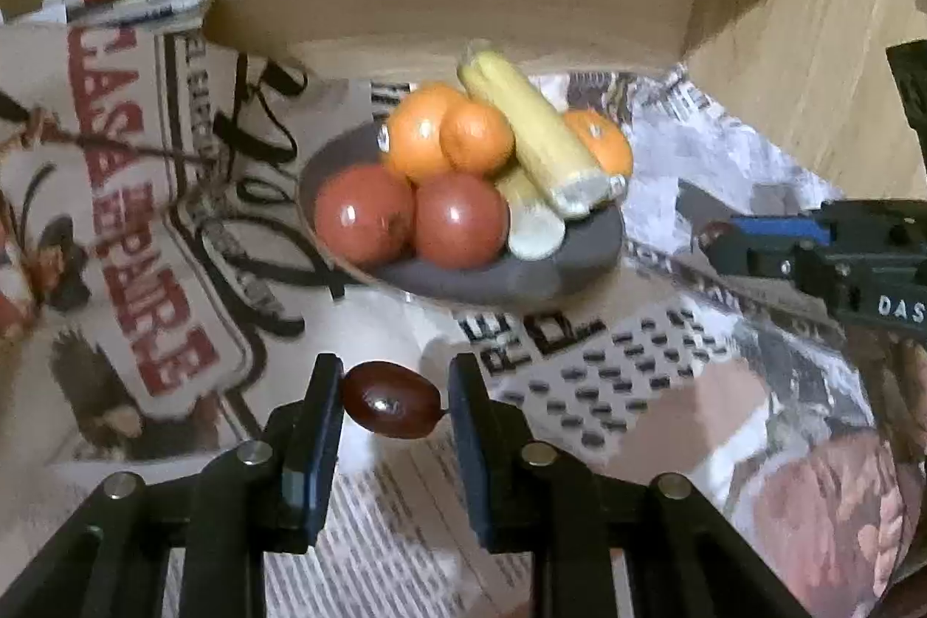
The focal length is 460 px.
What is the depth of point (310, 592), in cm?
11.6
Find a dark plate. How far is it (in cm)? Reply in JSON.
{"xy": [471, 279], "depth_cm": 22.5}
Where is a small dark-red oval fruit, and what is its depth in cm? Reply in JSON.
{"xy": [390, 409], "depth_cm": 11.6}
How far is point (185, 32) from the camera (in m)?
0.200
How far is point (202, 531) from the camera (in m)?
0.056
